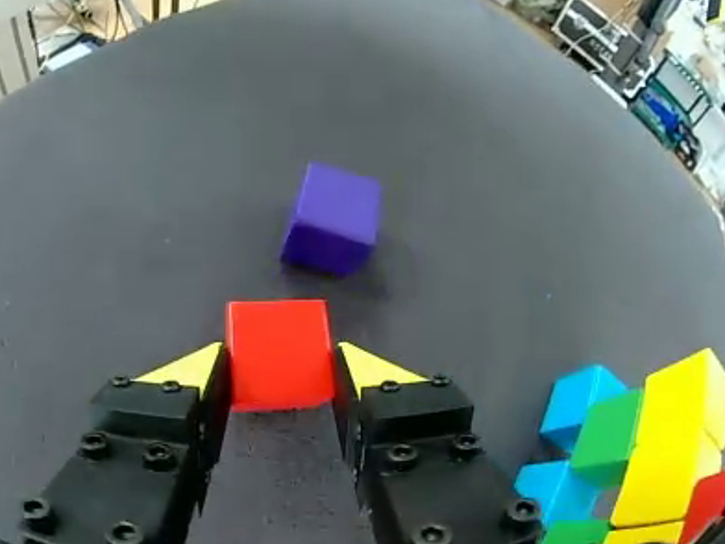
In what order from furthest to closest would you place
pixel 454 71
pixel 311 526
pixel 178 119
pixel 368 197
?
pixel 454 71 > pixel 178 119 > pixel 368 197 > pixel 311 526

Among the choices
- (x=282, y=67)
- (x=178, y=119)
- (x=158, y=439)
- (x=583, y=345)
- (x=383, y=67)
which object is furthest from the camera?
(x=383, y=67)

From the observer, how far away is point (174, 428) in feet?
0.215

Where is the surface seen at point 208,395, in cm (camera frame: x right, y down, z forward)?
(-3.3, 2.9, 8.1)

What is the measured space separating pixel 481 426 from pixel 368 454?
96 mm

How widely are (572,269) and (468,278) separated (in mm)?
83

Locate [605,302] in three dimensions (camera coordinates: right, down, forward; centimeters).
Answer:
(15.4, 2.5, 21.2)

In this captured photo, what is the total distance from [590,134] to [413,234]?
10.24 inches

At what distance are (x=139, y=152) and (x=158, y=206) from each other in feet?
0.109

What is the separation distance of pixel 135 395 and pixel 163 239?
3.42 inches

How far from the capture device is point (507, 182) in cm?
22.9

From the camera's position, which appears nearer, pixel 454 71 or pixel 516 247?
pixel 516 247

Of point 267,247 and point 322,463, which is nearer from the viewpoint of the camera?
point 322,463

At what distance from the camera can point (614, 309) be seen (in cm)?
21.3

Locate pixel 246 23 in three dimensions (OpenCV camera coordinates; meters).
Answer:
(-0.077, -0.174, 0.225)

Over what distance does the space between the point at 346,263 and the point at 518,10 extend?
3.943m

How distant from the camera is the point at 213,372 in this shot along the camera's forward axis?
88mm

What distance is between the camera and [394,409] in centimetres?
7.8

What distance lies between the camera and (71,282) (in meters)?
0.119

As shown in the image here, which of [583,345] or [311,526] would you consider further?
[583,345]

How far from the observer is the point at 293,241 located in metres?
0.144

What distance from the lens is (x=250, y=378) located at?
101 mm

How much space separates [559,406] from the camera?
160mm
